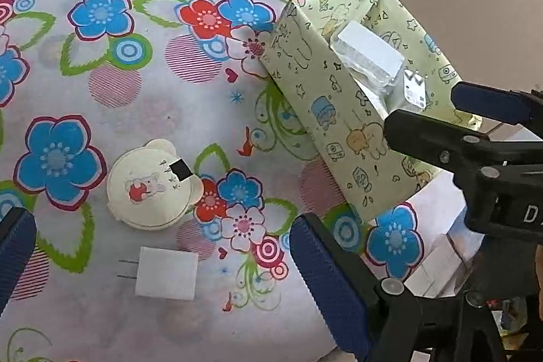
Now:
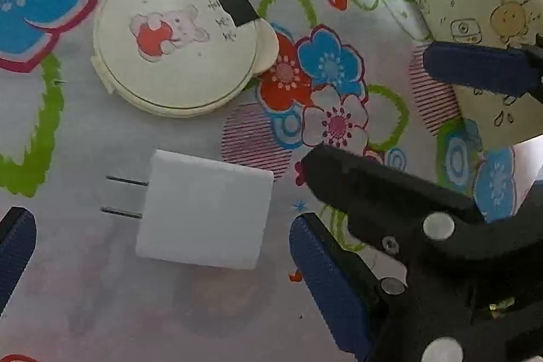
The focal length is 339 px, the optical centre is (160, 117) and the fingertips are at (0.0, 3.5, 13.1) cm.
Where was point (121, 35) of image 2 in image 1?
[121, 191]
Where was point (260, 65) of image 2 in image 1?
[193, 201]
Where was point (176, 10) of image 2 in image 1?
[148, 175]
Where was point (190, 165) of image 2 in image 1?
[158, 252]
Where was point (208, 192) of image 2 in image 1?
[167, 264]
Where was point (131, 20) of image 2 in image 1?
[125, 183]
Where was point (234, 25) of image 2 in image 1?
[178, 180]
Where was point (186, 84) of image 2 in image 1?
[155, 214]
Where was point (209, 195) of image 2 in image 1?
[168, 266]
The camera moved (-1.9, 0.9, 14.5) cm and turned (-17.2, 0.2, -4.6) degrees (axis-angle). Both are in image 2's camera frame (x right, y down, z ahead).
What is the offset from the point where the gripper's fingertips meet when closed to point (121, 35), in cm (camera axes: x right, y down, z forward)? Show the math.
Match in image 1: (121, 191)
Lens distortion: too large to triangulate
Depth ~ 14.0 cm
Right of the camera = (x - centre x) * depth / focal length = (121 - 160) * 14.0 / 339 = -1.6 cm
Down from the camera = (y - centre y) * depth / focal length = (35 - 117) * 14.0 / 339 = -3.4 cm
From the fingertips = (right, down, depth) - fingertips = (-1.6, -3.4, 14.0) - (0.0, 3.5, 13.1) = (-1.6, -6.9, 0.9) cm
Would the fingertips close on that exact spot? no
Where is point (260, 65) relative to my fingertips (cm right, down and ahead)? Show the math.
Match in image 1: (193, 201)
Lens distortion: small
With the camera's turn undone = (193, 201) rotated by (17.2, -0.2, 4.6) degrees = (188, 100)
Shift in x = 188 - 260 = -72 px
Pixels from centre = 188 - 160 = 28 px
Depth = (focal length * move right - pixels from centre * move ahead) / shift = (339 * (-1.9) - 28 * 14.5) / (-72) = (-644.1 - 406) / (-72) = -1050.1 / (-72) = 14.6 cm
Right of the camera ~ 4.5 cm
Down from the camera ~ -2.4 cm
From the fingertips = (right, down, depth) - fingertips = (4.5, -2.4, 14.6) - (0.0, 3.5, 13.1) = (4.5, -5.9, 1.5) cm
Would the fingertips close on that exact spot? no
